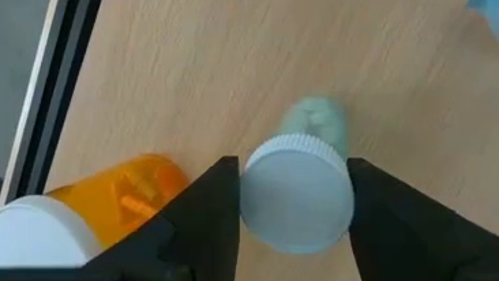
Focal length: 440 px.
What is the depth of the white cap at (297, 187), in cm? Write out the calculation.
True span ≈ 2.6 cm
Endpoints: (297, 134), (297, 253)
Span in the image = 253 − 134 = 119 px
Depth = focal length × true span ÷ span in the image = 440 × 2.6 ÷ 119 = 9.6 cm
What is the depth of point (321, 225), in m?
0.097
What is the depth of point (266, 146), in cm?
10.1
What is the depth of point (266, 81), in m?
0.163
